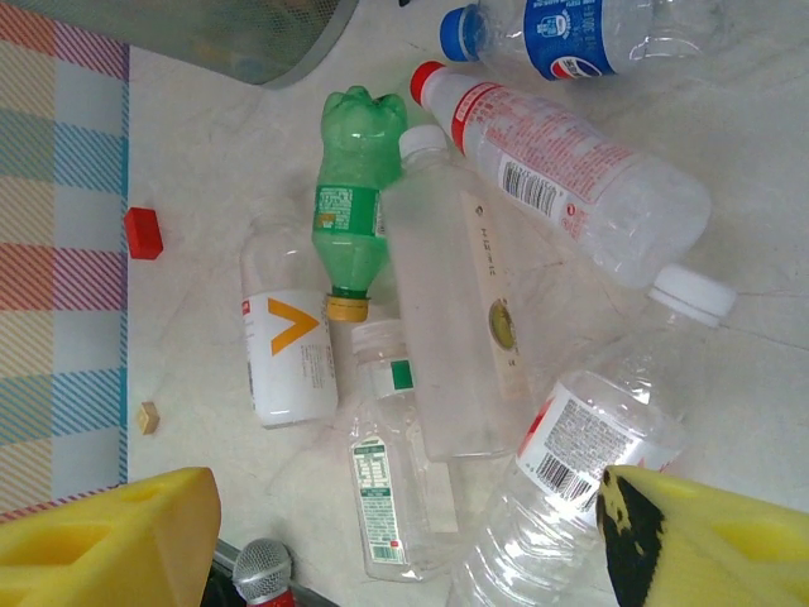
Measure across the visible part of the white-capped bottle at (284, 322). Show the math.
Real size ≈ 17.0 cm
Edges: (271, 214), (297, 421)
Size in the image = √((297 − 271)² + (421 − 214)²) = 209 px
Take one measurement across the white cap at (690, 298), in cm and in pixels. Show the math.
Real size ≈ 1.8 cm
Edges: (684, 313), (702, 274)
Size in the image = √((702 − 684)² + (313 − 274)²) = 43 px
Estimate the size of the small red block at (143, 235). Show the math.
Real size ≈ 6.5 cm
Edges: (138, 208), (148, 259)
Size in the image = √((148 − 138)² + (259 − 208)²) = 52 px
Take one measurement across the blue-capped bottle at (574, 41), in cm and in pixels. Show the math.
Real size ≈ 14.9 cm
Edges: (441, 41), (721, 41)
Size in the image = 721 − 441 = 280 px
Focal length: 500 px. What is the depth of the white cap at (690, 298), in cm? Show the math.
Distance from the camera = focal length × real size ÷ size in the image = 500 × 1.8 ÷ 43 = 20.9 cm
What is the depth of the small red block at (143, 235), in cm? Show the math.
Distance from the camera = focal length × real size ÷ size in the image = 500 × 6.5 ÷ 52 = 62.5 cm
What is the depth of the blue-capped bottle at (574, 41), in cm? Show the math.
Distance from the camera = focal length × real size ÷ size in the image = 500 × 14.9 ÷ 280 = 26.6 cm
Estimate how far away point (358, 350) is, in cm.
33.8
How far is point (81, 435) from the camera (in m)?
0.701
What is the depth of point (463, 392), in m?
0.273
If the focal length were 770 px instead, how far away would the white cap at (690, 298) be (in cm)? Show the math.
Distance from the camera = focal length × real size ÷ size in the image = 770 × 1.8 ÷ 43 = 32.2 cm
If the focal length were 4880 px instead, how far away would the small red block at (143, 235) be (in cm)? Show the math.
Distance from the camera = focal length × real size ÷ size in the image = 4880 × 6.5 ÷ 52 = 610.0 cm
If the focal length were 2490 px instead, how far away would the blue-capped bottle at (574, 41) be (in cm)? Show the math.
Distance from the camera = focal length × real size ÷ size in the image = 2490 × 14.9 ÷ 280 = 132.5 cm
